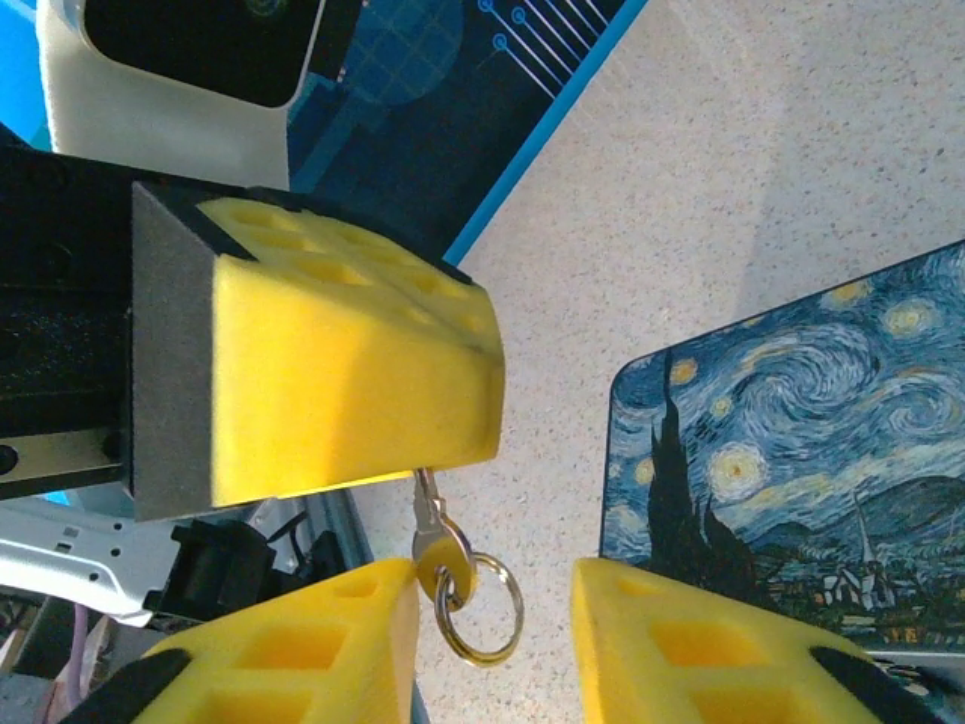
- Sighting down the gripper, is the key at (441, 546) within 2 cm of that line?
(1) No
(2) Yes
- (2)
- How far ahead of the fingertips is the blue-yellow swirl at (799, 438), measured along the gripper's pointing direction?
(1) 10.5 cm
(2) 15.1 cm
- (1)
- Whether the blue-yellow swirl at (799, 438) is to the gripper's right.
(1) Yes
(2) No
- (1)
